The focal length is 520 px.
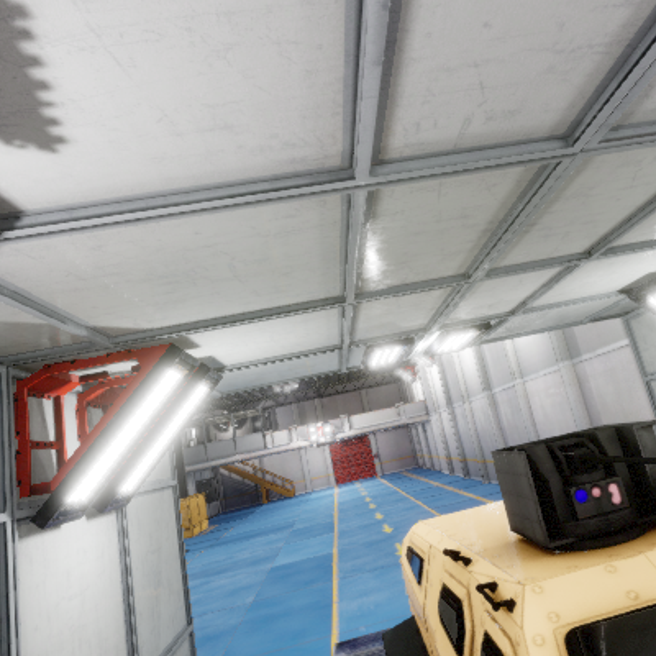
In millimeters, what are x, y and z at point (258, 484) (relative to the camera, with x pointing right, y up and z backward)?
(-5888, -13855, -48702)

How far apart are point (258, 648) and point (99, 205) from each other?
9.92m

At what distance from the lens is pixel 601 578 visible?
2.42 metres

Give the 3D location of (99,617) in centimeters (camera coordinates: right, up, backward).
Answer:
(-200, -257, -509)

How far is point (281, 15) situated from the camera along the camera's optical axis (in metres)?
1.42

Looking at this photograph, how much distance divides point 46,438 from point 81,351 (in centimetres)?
101

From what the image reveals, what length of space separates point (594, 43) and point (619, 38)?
90 millimetres

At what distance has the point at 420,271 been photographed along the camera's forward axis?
3.95 m

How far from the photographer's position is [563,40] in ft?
5.45

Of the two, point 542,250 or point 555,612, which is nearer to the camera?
point 555,612

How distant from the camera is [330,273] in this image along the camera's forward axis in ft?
11.9

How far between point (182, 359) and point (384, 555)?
12418 mm

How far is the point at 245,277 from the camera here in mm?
3414

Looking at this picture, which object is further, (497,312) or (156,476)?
(156,476)

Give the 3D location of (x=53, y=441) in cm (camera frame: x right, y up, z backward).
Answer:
(-229, -95, -480)

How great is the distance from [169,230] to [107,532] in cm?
408

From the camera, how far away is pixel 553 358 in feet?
51.1

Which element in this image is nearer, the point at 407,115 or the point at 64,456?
the point at 407,115

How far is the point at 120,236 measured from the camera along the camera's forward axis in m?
2.57

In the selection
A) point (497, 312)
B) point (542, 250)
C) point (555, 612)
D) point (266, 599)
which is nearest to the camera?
point (555, 612)

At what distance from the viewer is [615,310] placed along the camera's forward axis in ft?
25.8

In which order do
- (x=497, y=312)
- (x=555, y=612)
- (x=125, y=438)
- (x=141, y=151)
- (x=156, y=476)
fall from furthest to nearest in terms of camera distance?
(x=156, y=476)
(x=497, y=312)
(x=125, y=438)
(x=555, y=612)
(x=141, y=151)

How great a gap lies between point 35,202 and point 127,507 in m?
4.74
